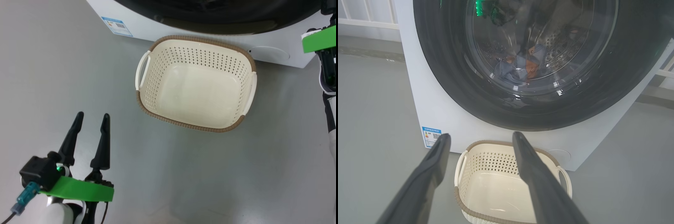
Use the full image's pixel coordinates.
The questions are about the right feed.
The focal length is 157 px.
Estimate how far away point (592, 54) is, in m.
0.337
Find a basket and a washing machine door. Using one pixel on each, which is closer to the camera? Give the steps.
Basket: pixel (489, 157), depth ≈ 52.7 cm
Washing machine door: pixel (442, 61), depth ≈ 34.6 cm
Depths: 34.6 < 52.7
Closer to the camera: washing machine door
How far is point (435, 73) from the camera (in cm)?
36.2
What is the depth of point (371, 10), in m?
1.064
